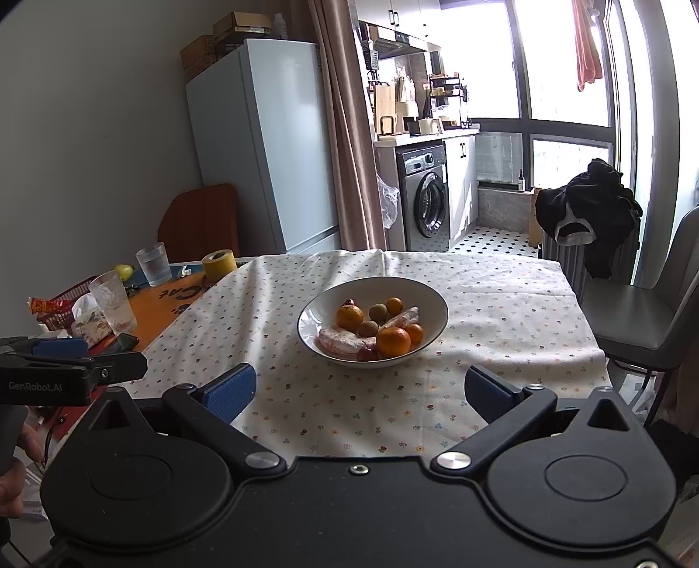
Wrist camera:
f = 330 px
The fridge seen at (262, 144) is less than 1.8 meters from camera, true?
Yes.
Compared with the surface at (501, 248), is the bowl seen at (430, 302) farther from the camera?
No.
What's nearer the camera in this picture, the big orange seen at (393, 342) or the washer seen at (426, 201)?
The big orange.
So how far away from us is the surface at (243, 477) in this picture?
0.052 meters.
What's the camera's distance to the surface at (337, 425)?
0.324 meters.
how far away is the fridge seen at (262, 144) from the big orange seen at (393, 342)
0.971 meters.
